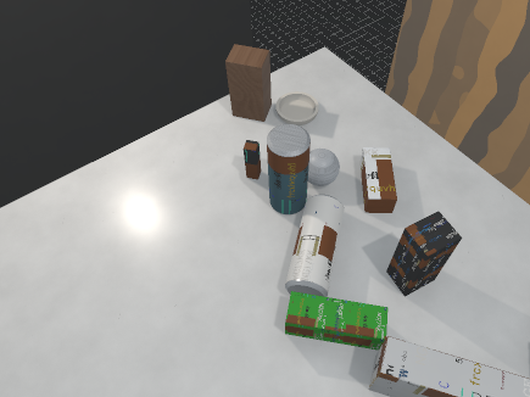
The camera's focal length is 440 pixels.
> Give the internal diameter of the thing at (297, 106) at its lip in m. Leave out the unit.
0.061
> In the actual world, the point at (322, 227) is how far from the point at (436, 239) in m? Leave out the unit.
0.141
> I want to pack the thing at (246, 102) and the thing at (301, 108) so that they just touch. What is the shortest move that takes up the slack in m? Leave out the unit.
0.011
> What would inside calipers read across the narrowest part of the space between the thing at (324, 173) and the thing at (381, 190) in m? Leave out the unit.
0.036
